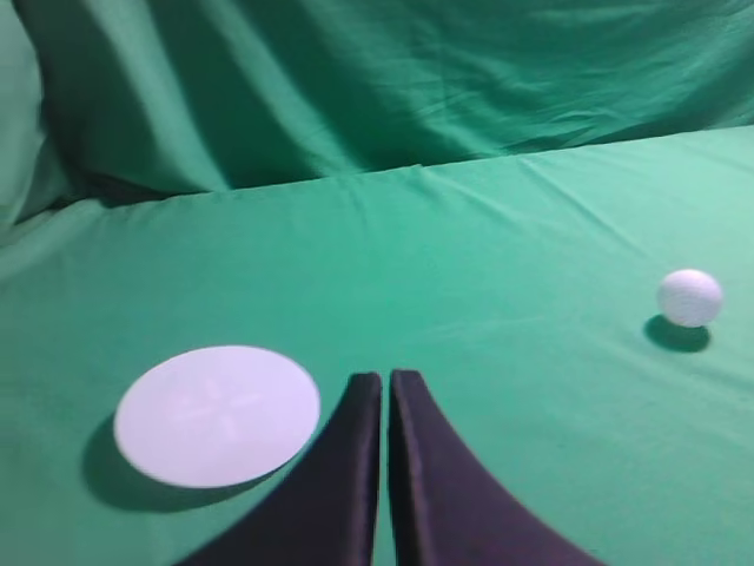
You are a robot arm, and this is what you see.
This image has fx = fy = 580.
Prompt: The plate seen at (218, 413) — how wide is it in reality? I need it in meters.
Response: 0.119

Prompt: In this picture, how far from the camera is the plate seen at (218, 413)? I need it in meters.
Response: 0.354

